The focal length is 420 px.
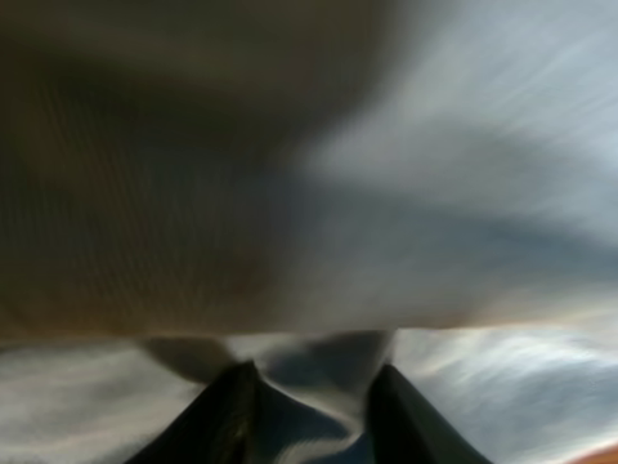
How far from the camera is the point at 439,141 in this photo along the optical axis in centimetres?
6.7

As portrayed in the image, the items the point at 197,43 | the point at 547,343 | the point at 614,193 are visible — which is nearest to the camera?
the point at 197,43

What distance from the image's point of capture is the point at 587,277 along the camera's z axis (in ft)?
0.28

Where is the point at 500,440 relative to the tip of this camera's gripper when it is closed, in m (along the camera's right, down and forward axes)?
(0.052, 0.024, 0.019)

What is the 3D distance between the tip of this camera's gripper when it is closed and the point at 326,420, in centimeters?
1.6

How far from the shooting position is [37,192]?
0.07 metres

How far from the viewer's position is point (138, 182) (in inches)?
2.65

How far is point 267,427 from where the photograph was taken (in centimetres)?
10.3

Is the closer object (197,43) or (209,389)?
(197,43)

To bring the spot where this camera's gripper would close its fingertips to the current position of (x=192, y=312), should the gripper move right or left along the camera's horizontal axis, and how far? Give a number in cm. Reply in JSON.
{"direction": "left", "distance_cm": 2.3}

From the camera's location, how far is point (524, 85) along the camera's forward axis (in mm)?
63

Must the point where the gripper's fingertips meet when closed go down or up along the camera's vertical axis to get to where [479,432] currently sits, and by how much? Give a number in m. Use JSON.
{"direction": "down", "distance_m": 0.020}

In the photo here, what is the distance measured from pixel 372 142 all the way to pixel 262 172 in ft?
0.06

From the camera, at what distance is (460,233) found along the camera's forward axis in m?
0.08

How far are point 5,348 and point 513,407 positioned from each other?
0.389 feet

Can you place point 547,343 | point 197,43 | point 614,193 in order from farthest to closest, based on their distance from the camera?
point 547,343 > point 614,193 > point 197,43

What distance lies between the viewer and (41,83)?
5.8cm

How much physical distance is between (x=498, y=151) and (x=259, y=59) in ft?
0.14

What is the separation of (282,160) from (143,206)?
0.079ft

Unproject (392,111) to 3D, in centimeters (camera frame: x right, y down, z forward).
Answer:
(1.3, -1.8, 6.3)

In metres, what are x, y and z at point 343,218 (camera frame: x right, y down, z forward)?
(0.006, -0.002, 0.074)

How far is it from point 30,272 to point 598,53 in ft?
0.32

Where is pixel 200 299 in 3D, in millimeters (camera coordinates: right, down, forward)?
(-20, 13, 79)

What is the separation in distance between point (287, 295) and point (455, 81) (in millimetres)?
47

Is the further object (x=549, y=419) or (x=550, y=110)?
(x=549, y=419)

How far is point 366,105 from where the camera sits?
6.2 centimetres
